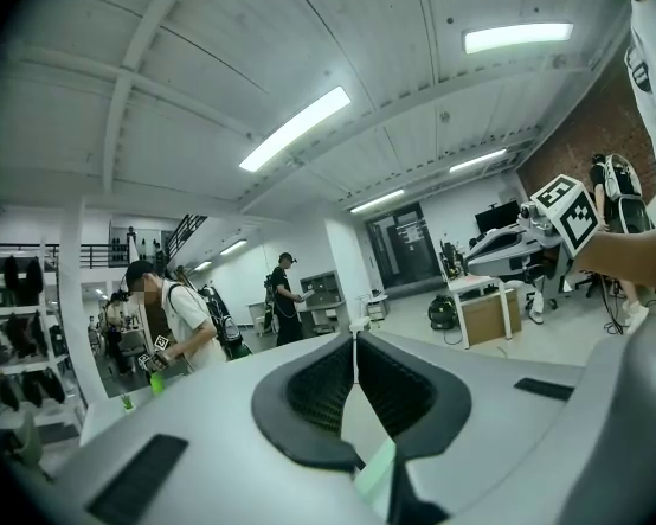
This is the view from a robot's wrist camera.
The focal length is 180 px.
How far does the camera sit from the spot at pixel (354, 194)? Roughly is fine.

approximately 385 cm

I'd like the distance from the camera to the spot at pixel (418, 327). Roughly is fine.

approximately 268 cm

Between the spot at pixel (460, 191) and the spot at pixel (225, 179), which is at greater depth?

the spot at pixel (460, 191)

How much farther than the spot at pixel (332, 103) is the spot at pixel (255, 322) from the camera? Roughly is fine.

approximately 307 cm

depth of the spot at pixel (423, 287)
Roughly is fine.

approximately 448 cm

